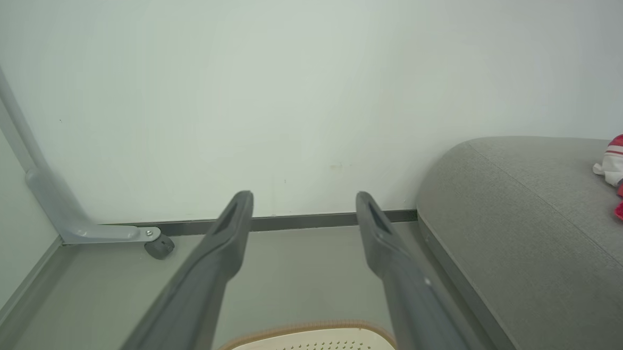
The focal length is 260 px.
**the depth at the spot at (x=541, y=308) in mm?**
397 millimeters

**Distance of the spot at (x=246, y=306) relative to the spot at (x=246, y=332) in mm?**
54 millimeters

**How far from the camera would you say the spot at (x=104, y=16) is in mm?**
403 millimeters

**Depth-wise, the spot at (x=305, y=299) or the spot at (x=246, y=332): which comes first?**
The spot at (x=246, y=332)

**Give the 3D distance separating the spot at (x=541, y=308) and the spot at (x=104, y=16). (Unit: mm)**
851 millimeters

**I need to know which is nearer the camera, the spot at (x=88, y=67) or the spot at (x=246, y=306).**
The spot at (x=88, y=67)

